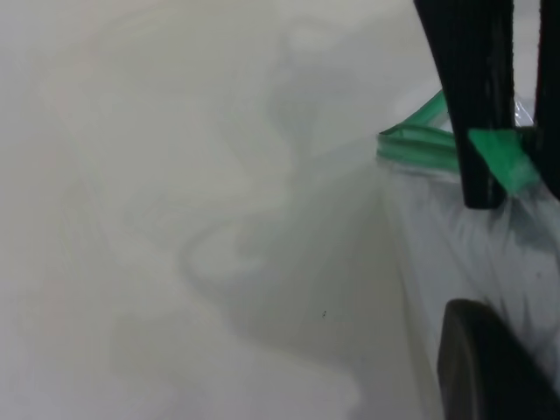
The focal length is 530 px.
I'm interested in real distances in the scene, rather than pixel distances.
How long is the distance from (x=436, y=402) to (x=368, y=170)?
0.466 ft

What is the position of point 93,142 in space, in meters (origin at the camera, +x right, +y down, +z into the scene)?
(-0.131, -0.050, 0.366)

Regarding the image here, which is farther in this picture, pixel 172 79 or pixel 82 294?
pixel 172 79

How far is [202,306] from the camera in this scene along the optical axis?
0.967 ft

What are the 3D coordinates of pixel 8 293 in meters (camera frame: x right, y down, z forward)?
(-0.159, 0.044, 0.309)

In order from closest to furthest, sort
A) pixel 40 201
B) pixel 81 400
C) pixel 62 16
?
pixel 81 400 → pixel 40 201 → pixel 62 16

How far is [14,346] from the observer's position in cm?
29.2

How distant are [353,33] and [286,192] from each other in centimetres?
15.0

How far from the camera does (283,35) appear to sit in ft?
1.337

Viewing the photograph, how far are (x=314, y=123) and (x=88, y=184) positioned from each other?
15.2 centimetres

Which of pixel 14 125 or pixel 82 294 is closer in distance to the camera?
pixel 82 294

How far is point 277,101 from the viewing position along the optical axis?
37.2 cm

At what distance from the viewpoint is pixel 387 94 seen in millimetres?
366

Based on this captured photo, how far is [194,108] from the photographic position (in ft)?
1.229

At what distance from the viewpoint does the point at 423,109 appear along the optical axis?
0.355m

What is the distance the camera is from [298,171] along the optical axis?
13.33 inches

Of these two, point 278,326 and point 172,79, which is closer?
point 278,326

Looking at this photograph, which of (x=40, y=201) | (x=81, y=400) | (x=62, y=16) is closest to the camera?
(x=81, y=400)

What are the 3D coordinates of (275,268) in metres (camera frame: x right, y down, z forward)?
(-0.006, 0.029, 0.303)

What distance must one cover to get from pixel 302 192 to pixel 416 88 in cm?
11.3

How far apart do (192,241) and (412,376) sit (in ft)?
0.472

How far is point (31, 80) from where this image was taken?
403 millimetres

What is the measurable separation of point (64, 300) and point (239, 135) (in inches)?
5.85
